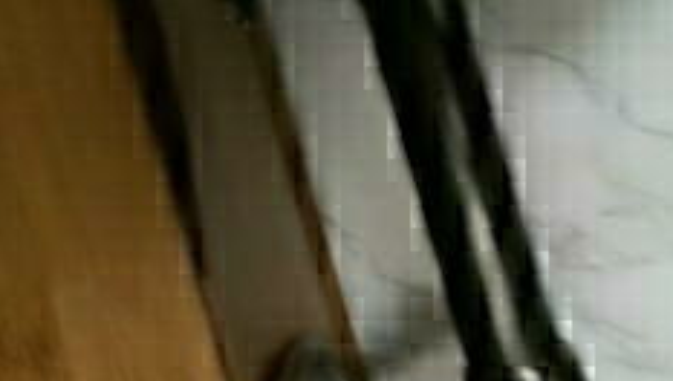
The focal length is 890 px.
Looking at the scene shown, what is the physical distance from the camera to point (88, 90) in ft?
0.507

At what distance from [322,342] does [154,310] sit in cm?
8.6

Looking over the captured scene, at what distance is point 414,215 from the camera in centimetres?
27.6

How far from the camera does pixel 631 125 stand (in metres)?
0.263

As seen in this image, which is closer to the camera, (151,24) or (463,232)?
(151,24)

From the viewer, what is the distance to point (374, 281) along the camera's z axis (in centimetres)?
27.9

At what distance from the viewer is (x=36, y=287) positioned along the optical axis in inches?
6.26

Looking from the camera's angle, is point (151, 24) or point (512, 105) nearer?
point (151, 24)

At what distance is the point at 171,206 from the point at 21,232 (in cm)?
2.9

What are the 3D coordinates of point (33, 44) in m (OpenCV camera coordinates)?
(-0.054, -0.026, 0.155)

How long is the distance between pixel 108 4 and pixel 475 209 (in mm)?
86

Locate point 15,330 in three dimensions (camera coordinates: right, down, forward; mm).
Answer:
(-58, 26, 160)

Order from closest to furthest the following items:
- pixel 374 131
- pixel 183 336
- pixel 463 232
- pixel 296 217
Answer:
1. pixel 183 336
2. pixel 463 232
3. pixel 296 217
4. pixel 374 131

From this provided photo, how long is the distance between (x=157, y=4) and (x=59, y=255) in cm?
5.4

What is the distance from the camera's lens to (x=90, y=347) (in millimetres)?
158

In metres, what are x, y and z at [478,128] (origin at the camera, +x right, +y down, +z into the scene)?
(0.030, -0.013, 0.190)

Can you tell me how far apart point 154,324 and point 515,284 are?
0.078 meters

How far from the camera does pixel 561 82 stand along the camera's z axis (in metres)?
0.265

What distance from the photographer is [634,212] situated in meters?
0.265

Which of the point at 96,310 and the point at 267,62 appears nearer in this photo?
the point at 96,310

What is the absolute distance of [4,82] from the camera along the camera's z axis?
157mm

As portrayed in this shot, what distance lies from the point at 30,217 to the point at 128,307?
2.4 centimetres

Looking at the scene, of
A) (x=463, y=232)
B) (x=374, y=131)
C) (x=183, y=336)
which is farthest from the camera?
(x=374, y=131)
